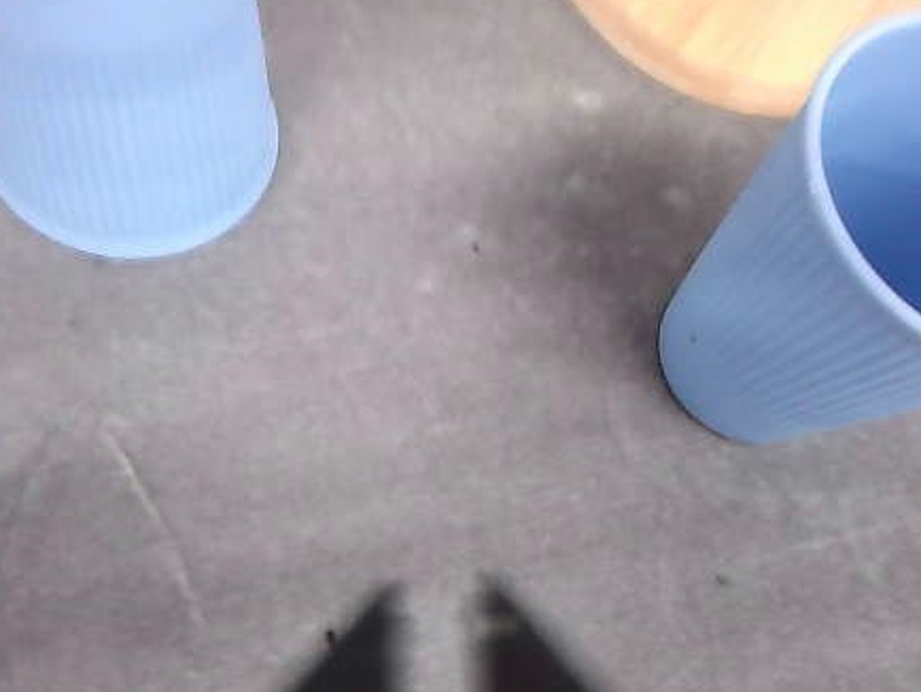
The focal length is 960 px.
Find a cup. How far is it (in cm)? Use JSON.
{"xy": [896, 264], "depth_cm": 27.7}
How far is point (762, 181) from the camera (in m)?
0.221
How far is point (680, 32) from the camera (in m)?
0.325
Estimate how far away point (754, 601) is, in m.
0.274
